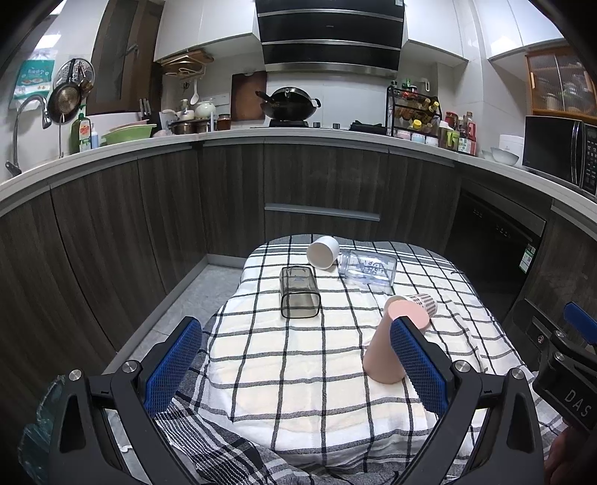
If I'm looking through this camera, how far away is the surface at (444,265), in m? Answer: 0.570 meters
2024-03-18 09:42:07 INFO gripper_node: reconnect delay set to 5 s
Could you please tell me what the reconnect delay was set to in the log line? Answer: 5 s
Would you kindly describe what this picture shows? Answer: A two-jawed gripper faces a cloth-covered surface holding several cups and containers, in a kitchen with dark wood-grain lower cabinets and a curved-looking counter.
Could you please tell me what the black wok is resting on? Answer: The black wok is on the stove, which is set into the countertop.
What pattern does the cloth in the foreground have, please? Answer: A black-and-white checked pattern
